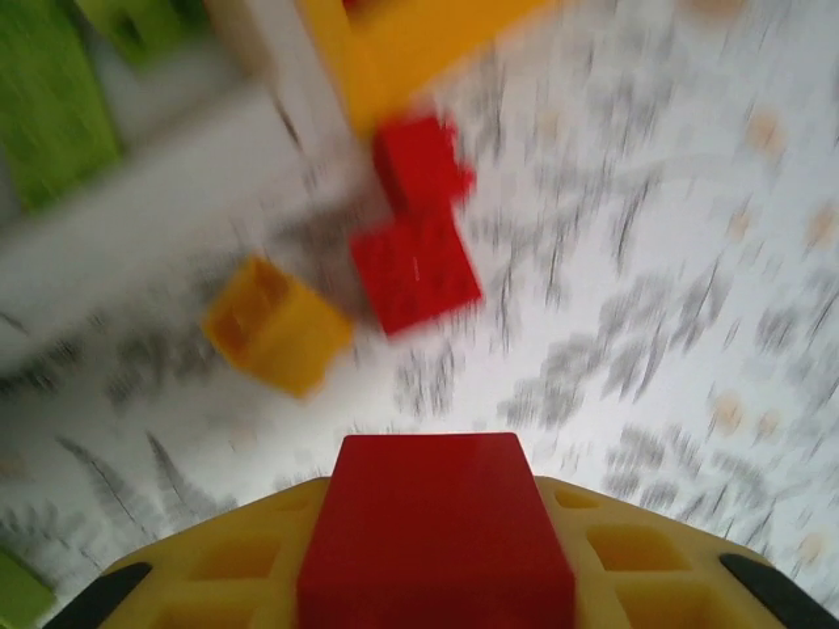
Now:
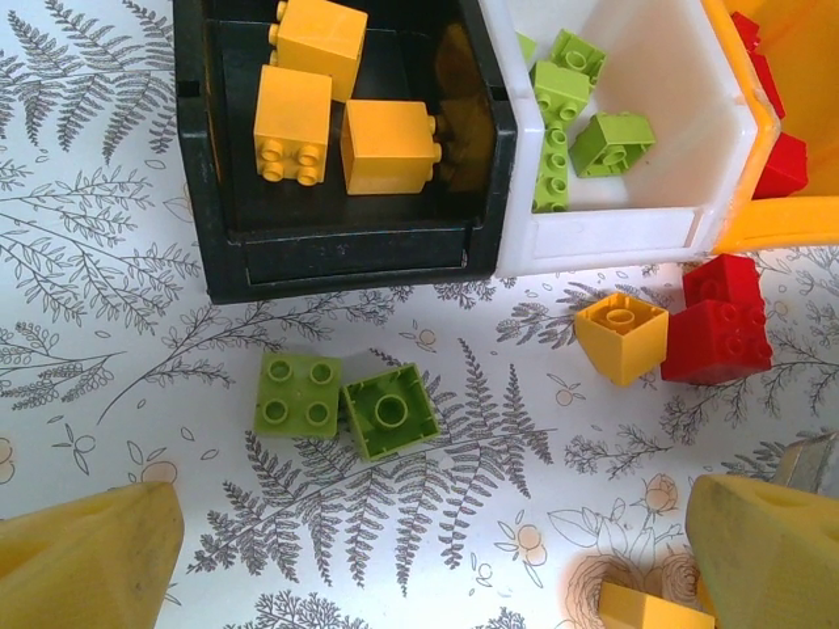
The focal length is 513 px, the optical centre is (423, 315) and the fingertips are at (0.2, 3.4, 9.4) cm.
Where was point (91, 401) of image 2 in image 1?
out of view
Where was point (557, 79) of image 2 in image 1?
out of view
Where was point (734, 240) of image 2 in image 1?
[378, 90]
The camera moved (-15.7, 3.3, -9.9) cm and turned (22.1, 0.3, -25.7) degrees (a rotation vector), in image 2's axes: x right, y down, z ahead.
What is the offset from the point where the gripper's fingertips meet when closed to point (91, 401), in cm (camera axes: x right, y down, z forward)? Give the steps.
In image 1: out of view, so can't triangulate
Depth by eye ≈ 20.0 cm
Right of the camera ≈ -13.2 cm
Down from the camera ≈ 3.4 cm
Offset = (right, down, depth) − fingertips = (-13.2, 3.4, 20.0) − (0.2, 3.4, 9.4) = (-13.4, 0.0, 10.6) cm
Between the fingers? no
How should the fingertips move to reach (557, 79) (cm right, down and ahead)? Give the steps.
In image 1: out of view, so can't triangulate
Depth by eye ≈ 27.2 cm
Right of the camera ≈ 7.2 cm
Down from the camera ≈ -12.7 cm
Offset = (right, down, depth) − fingertips = (7.2, -12.7, 27.2) − (0.2, 3.4, 9.4) = (7.0, -16.1, 17.8) cm
Between the fingers? no
